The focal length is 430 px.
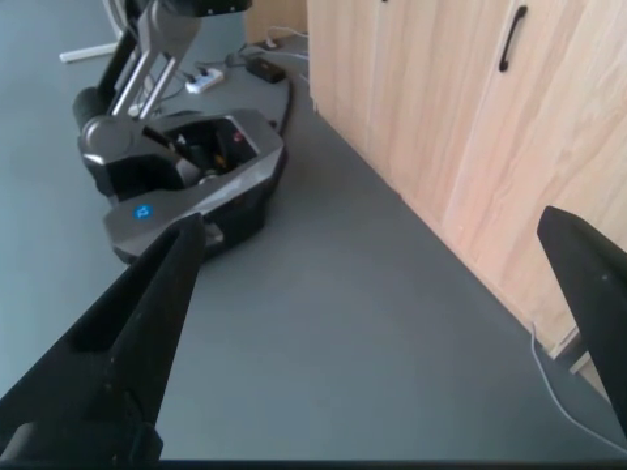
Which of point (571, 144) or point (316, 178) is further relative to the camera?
point (316, 178)

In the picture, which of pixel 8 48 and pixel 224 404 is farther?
pixel 8 48

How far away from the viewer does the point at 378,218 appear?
1246 millimetres

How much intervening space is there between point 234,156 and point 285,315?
455 mm

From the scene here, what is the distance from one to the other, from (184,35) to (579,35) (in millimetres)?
745

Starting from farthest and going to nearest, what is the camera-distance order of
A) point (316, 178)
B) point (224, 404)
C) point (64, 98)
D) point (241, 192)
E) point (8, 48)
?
point (8, 48), point (64, 98), point (316, 178), point (241, 192), point (224, 404)

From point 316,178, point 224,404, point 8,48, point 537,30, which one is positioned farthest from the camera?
point 8,48

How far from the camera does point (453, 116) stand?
0.970 metres

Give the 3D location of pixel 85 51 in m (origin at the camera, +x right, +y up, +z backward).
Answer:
(-0.961, 0.780, -1.883)

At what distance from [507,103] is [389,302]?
529 millimetres

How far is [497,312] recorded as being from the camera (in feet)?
3.476

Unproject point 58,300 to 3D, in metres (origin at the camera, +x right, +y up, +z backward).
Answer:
(-0.648, -0.168, -1.129)

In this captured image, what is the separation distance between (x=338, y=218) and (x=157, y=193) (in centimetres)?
49.3

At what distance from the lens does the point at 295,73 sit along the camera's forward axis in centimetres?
169.3

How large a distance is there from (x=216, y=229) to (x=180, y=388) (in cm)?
38.5

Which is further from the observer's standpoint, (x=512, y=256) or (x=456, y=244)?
(x=456, y=244)

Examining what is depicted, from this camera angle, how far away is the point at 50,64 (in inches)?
74.07

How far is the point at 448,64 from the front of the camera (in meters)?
0.925

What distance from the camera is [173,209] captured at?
3.430 ft

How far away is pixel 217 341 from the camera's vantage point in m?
1.039

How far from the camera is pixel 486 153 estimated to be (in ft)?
3.035

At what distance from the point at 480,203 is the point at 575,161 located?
0.852 feet

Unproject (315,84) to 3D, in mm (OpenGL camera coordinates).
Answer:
(13, 506, -1452)
